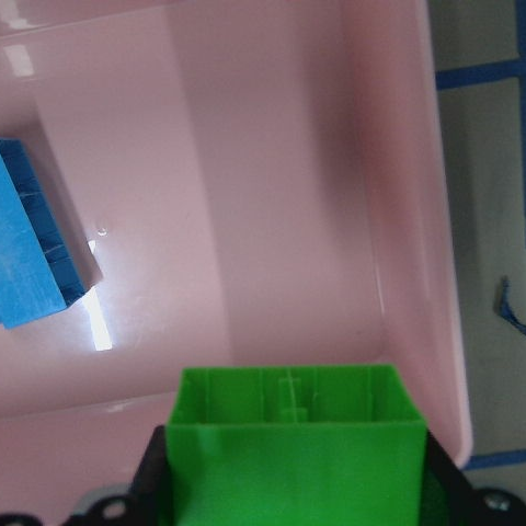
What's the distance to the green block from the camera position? about 4.9 inches
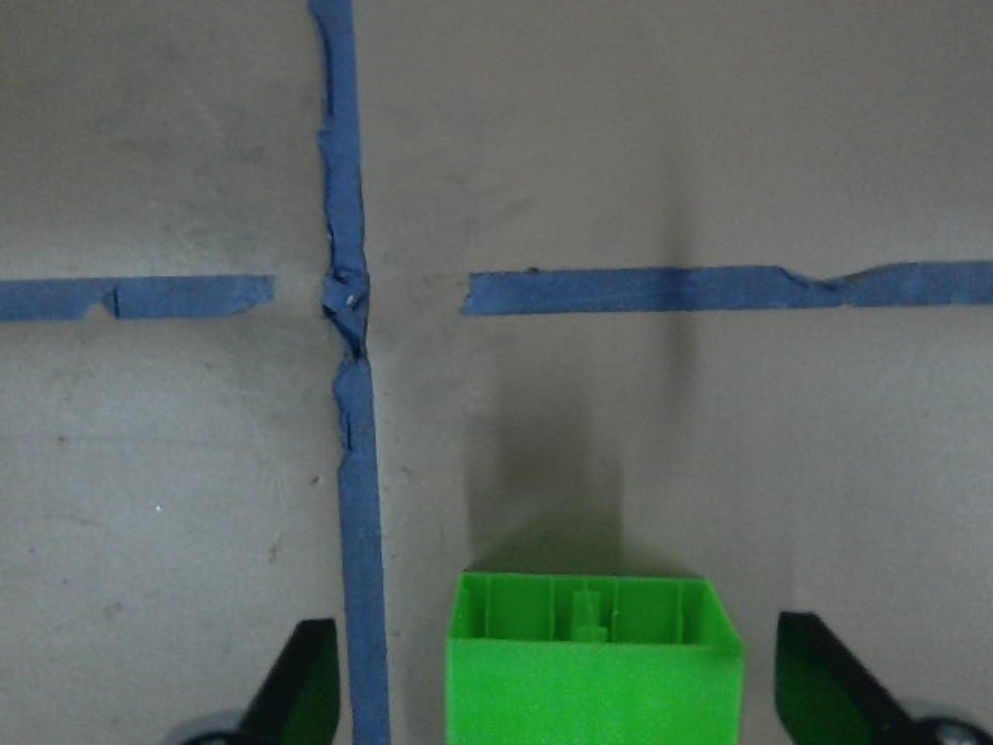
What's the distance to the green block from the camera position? about 5.9 inches
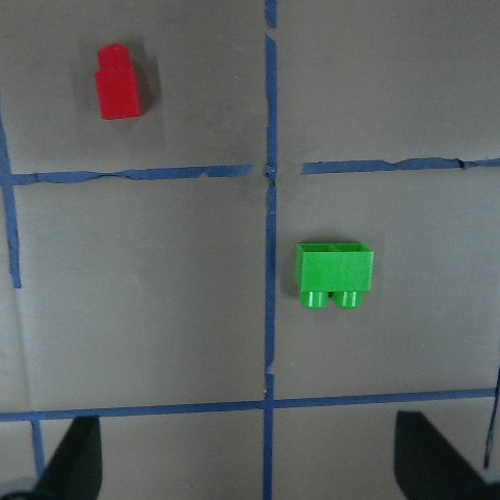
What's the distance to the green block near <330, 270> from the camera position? about 16.9 inches
